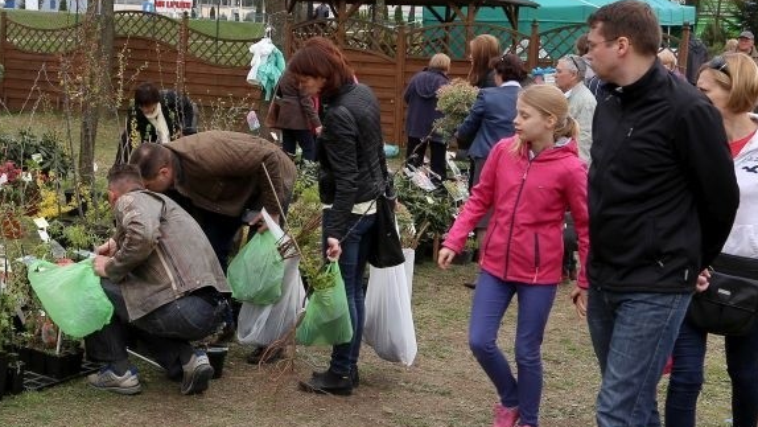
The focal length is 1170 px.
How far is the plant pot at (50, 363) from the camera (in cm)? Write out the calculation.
Edges: (19, 358), (82, 362)
True size ≈ 29.6 cm
Size in the image = sqrt((82 - 19)^2 + (362 - 358)^2) = 63 px
Depth = focal length * true size / size in the image = 1170 * 29.6 / 63 = 549.7 cm
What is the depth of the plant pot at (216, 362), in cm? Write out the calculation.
Edges: (217, 346), (217, 379)
True size ≈ 15.9 cm
Size in the image = 379 - 346 = 33 px
Depth = focal length * true size / size in the image = 1170 * 15.9 / 33 = 563.7 cm
